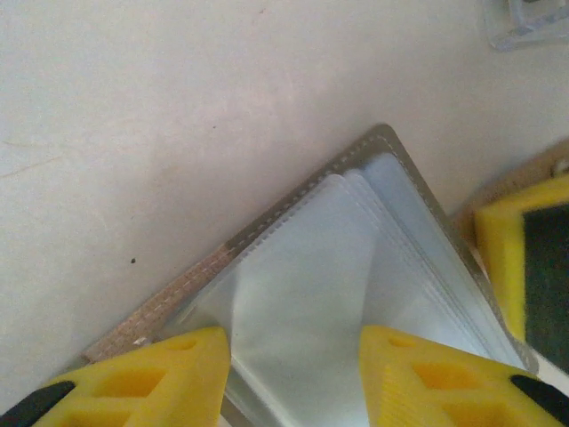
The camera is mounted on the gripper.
[request] Give me the depth of the surface at [145, 197]. Tell me briefly.
[reply] 9.1 cm, roughly.
[request] Give me the depth of the surface at [396, 202]. Tell me briefly.
[reply] 9.3 cm, roughly.
[request] Give me the depth of the surface at [169, 263]. Tell me briefly.
[reply] 9.3 cm, roughly.
[request] Give me the depth of the surface at [245, 311]. Tell me briefly.
[reply] 8.9 cm, roughly.
[request] Give me the depth of the surface at [143, 133]. Tell me briefly.
[reply] 9.0 cm, roughly.
